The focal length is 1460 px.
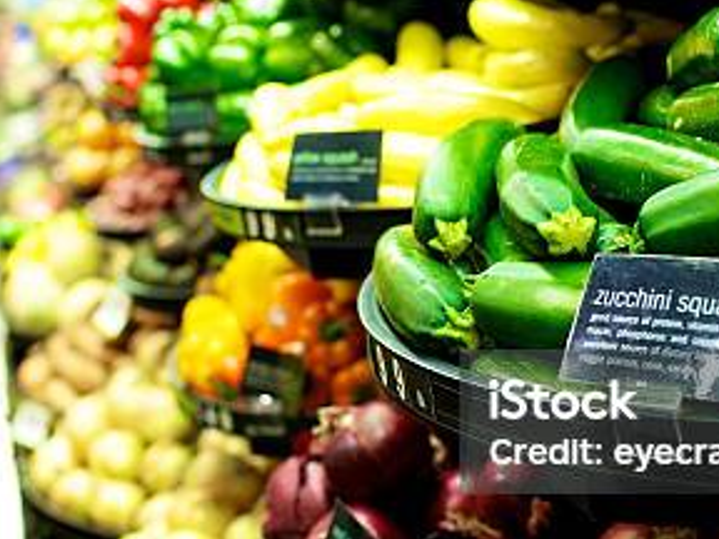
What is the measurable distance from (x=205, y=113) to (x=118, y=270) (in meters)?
1.75

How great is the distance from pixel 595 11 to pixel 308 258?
506 mm

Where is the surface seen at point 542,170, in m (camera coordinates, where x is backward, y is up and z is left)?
(-1.39, 0.09, -0.17)

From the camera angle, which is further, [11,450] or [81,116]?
[81,116]

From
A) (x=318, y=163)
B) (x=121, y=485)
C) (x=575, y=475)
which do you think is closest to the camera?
(x=575, y=475)

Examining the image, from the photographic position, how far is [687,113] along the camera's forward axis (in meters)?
1.40

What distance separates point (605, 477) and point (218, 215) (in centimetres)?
112

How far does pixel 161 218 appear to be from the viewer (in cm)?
385

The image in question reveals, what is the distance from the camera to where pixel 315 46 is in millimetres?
2703

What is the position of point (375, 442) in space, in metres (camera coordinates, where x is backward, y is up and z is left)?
(-1.95, -0.23, -0.02)

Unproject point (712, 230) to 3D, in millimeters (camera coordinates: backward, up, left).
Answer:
(-1174, 31, -283)

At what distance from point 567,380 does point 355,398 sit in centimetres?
129

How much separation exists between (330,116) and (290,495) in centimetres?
59

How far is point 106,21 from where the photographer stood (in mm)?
4923

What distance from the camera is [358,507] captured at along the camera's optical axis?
1926 mm

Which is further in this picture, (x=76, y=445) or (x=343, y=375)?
(x=76, y=445)

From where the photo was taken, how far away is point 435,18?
2.57m

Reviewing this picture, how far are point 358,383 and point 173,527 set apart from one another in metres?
0.56

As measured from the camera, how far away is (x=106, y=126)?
476cm

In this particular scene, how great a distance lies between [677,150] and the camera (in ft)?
4.35

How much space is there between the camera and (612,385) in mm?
1049

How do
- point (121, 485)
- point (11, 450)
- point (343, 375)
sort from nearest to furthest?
1. point (343, 375)
2. point (121, 485)
3. point (11, 450)

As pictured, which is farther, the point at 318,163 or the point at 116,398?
the point at 116,398
